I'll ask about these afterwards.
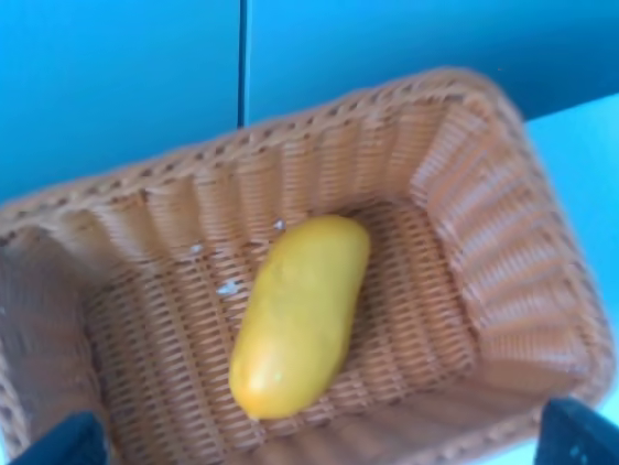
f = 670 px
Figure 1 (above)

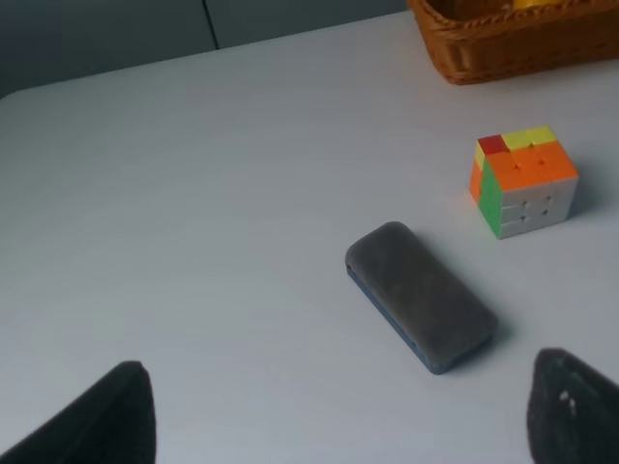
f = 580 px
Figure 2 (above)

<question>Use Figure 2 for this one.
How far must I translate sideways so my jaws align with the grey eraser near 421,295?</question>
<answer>Right by 0.071 m</answer>
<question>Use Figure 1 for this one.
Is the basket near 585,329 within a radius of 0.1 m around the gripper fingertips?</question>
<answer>No</answer>
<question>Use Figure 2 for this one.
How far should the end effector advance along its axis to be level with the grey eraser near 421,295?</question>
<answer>0.254 m</answer>
